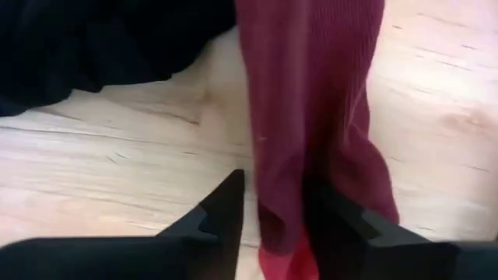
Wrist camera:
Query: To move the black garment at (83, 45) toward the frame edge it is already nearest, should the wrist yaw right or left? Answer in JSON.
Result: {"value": "right"}
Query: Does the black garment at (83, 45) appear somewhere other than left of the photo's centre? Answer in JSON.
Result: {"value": "no"}
